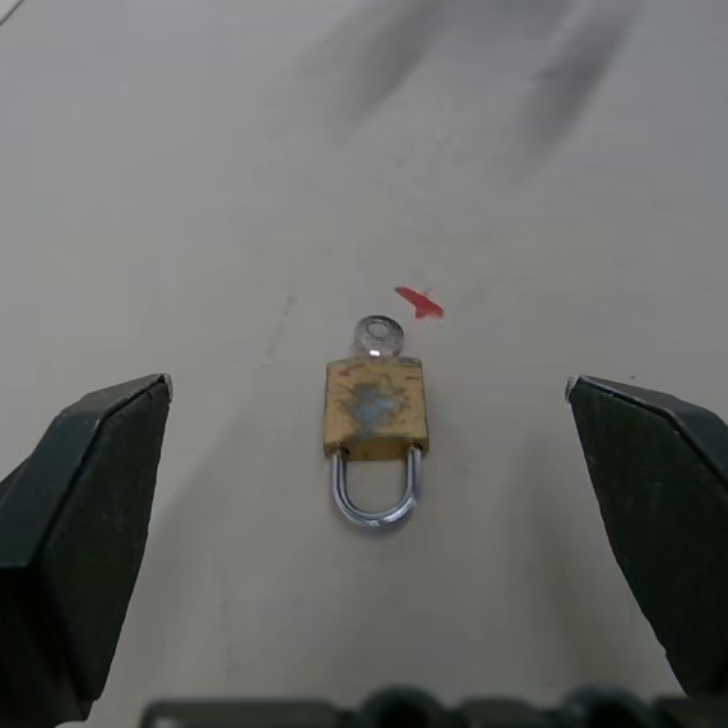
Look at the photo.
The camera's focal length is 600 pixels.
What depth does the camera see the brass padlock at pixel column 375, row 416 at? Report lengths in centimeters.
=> It's roughly 13 centimeters from the lens.
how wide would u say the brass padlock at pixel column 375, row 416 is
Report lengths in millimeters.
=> Around 21 millimeters, I'd say.
